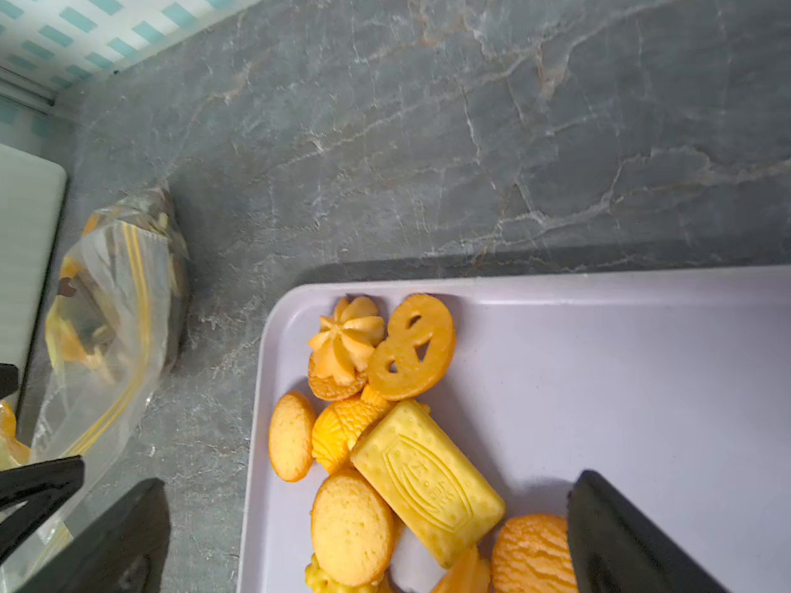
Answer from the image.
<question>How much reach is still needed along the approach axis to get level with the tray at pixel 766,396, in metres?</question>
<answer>0.041 m along the approach axis.</answer>
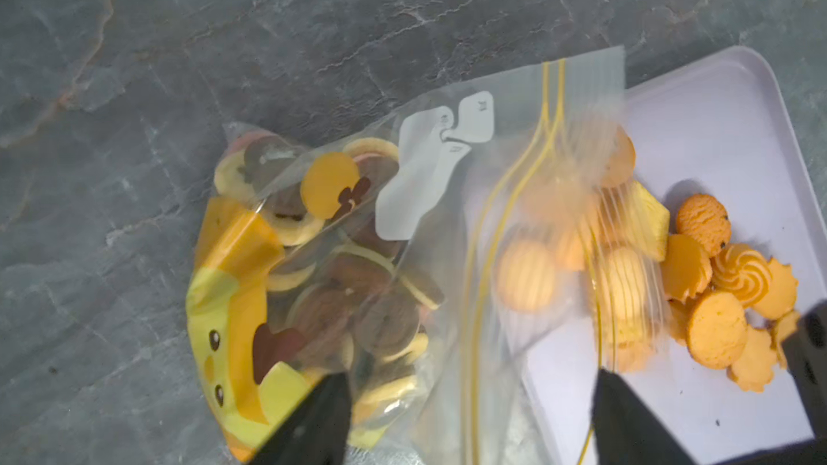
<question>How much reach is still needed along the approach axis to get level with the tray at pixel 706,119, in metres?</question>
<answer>0.216 m along the approach axis.</answer>
